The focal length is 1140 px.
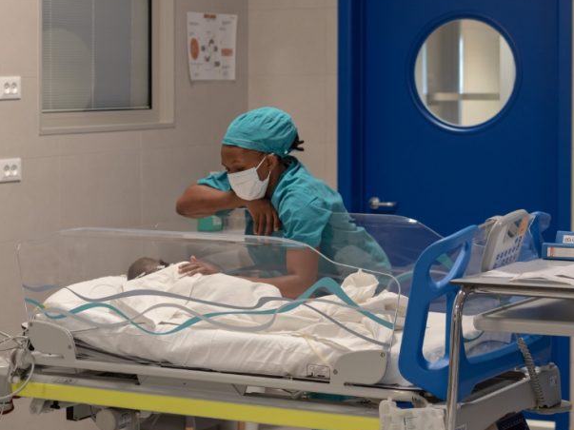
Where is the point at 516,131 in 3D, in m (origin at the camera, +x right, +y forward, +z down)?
(0.99, 4.96, -0.36)

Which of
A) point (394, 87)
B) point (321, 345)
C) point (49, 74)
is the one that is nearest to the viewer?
point (321, 345)

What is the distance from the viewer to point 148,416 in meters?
3.05

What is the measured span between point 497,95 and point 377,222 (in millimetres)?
1848

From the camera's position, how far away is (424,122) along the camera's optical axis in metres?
5.12

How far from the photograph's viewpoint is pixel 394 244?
10.8 ft

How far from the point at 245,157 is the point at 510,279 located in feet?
3.51

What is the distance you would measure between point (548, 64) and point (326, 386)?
2.63 meters

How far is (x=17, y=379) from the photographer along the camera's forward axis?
299cm

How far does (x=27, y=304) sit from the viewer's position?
9.94 ft

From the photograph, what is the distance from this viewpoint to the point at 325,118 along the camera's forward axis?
5201 millimetres

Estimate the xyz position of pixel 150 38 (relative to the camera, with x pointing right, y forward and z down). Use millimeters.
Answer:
(-586, 4895, -760)

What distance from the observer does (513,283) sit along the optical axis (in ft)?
8.09

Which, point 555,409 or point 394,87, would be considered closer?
point 555,409

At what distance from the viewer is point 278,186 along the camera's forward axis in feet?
10.8

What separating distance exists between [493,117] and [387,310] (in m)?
2.47

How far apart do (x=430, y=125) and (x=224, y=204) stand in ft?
6.24

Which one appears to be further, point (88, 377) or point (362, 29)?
point (362, 29)

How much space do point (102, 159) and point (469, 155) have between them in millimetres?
1636

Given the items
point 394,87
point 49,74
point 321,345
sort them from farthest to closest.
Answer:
point 394,87, point 49,74, point 321,345

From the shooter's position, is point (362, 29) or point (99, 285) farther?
point (362, 29)

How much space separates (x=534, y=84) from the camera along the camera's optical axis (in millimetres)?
4905

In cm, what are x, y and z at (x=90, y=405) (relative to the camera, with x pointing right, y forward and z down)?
(-53, 305, 51)
